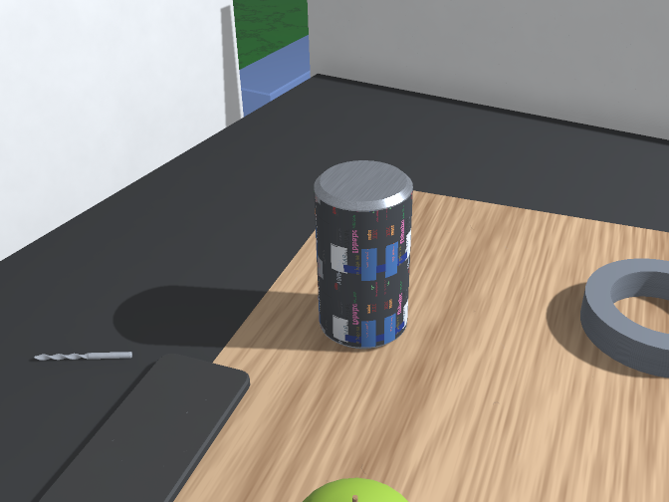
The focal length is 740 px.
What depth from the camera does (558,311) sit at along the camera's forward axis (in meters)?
0.568

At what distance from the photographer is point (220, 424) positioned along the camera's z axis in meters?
0.469

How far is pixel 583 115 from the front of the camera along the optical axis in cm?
85.3

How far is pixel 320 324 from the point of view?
55.2 centimetres

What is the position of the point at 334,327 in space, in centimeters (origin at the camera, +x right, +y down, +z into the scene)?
(0.0, 5.4, 52.9)

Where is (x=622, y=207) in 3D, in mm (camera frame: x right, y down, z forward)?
(271, -41, 697)

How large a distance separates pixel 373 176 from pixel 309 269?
149mm

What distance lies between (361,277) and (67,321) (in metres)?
0.239

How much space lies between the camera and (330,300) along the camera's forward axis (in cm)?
52.0

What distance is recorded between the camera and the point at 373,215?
0.470m

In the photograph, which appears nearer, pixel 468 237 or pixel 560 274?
pixel 560 274

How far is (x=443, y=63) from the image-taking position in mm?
912

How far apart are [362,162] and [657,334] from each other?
9.17 inches

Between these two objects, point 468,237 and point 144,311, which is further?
point 468,237

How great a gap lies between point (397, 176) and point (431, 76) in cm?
47.1

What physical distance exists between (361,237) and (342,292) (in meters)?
0.048

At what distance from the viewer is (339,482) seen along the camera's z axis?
0.361m

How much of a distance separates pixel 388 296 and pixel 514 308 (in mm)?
119

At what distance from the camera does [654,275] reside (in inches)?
22.41

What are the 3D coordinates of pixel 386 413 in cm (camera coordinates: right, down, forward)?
(3.4, 10.6, 48.2)
